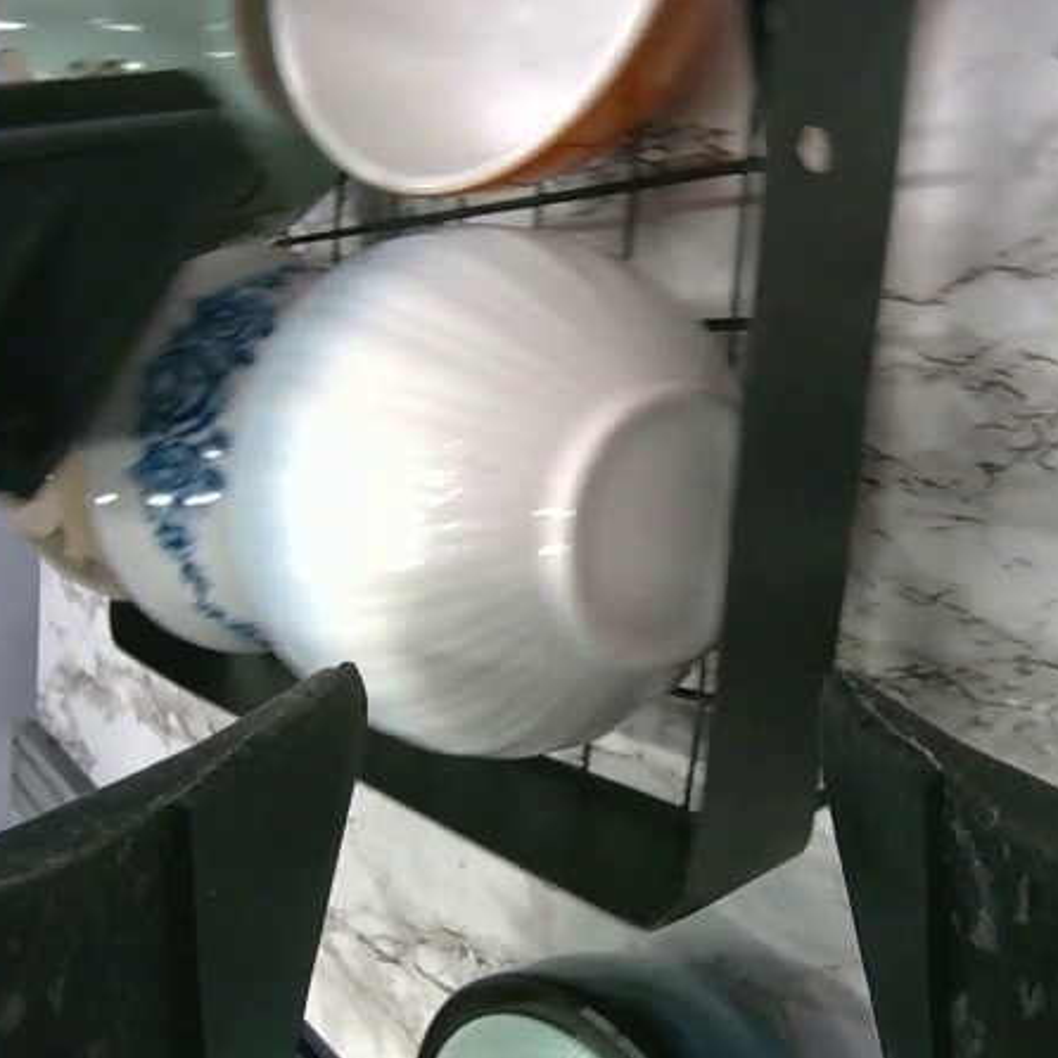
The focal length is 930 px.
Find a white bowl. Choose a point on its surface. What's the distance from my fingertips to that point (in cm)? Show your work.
Where the fingertips would meet: pixel (585, 693), depth ≈ 14.9 cm
White bowl: pixel (489, 428), depth ≈ 15.8 cm
Forward = object depth - fingertip depth = 15.8 - 14.9 = 0.9 cm
Right of the fingertips ≈ -1.7 cm
Down from the fingertips ≈ -4.4 cm
Total distance = √(forward² + right² + down²) = √(0.9² + (-1.7)² + (-4.4)²) = 4.8 cm
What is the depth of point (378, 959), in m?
0.39
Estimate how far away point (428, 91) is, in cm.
23.7
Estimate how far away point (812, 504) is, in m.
0.19
